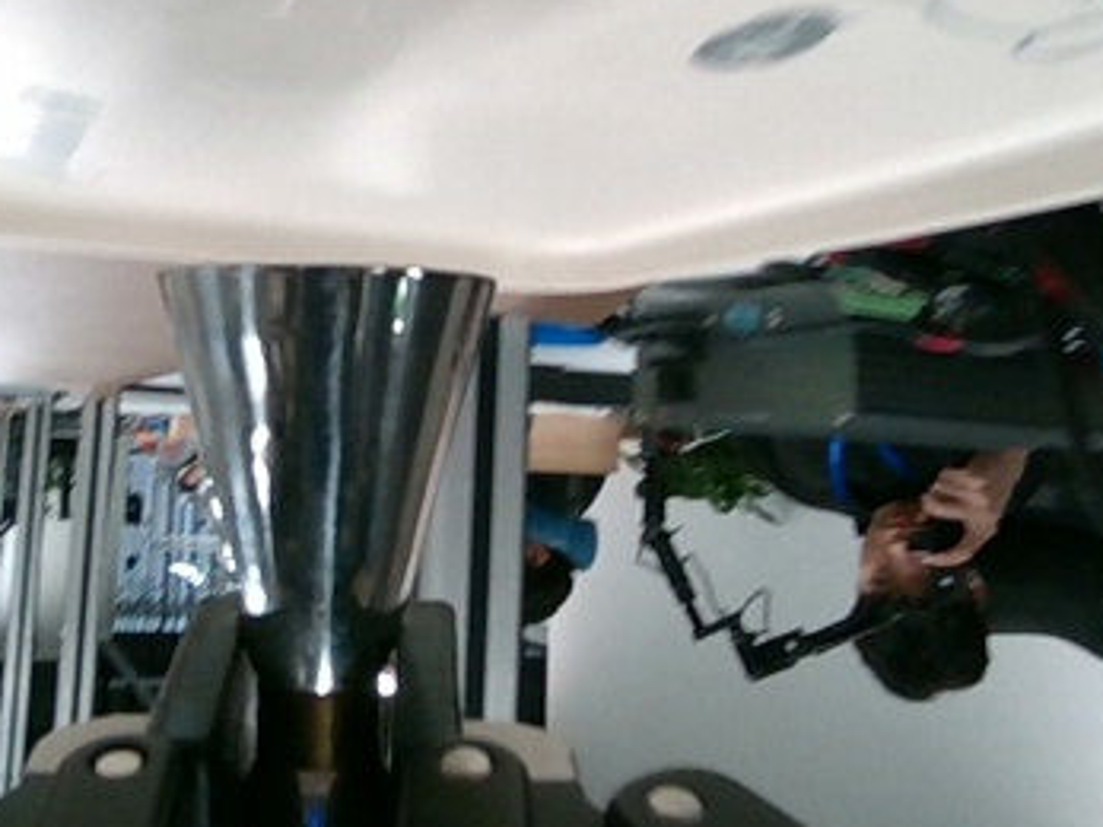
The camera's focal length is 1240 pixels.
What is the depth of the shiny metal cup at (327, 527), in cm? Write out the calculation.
Actual size ~ 4.7 cm
Endpoints: (327, 268), (327, 694)
Size in the image = 694 - 268 = 426 px
Distance from the camera = focal length * actual size / size in the image = 1240 * 4.7 / 426 = 13.7 cm
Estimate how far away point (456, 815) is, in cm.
10.8
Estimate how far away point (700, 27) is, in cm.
18.6
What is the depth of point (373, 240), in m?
0.38
